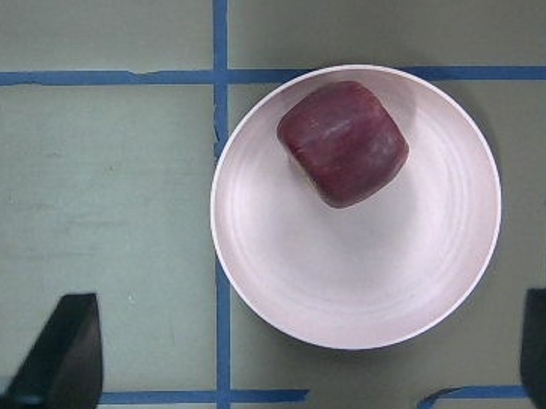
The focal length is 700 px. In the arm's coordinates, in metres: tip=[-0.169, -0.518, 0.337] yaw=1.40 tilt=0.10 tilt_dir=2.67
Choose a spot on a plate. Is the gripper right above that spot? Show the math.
Plate: pixel (369, 274)
Where the gripper would land: (272, 145)
Error right in the image ~ 0.069 m
Error up in the image ~ -0.095 m
Image right, in the arm's axes = (cos(yaw), sin(yaw)) = (cos(1.40), sin(1.40)) = (0.170, 0.985)
Image up, in the arm's axes = (-sin(yaw), cos(yaw)) = (-0.985, 0.170)
Move = error right * image right + error up * image up = 0.069 * (0.170, 0.985) + (-0.095) * (-0.985, 0.170) = (0.105, 0.052) m
Goal = tip + move = (-0.169, -0.518) + (0.105, 0.052) = (-0.064, -0.466) m
Length of the move = sqrt(0.105**2 + 0.052**2) = 0.117 m
Lined up (within 0.02 m)? 0.117 >= 0.02, so no
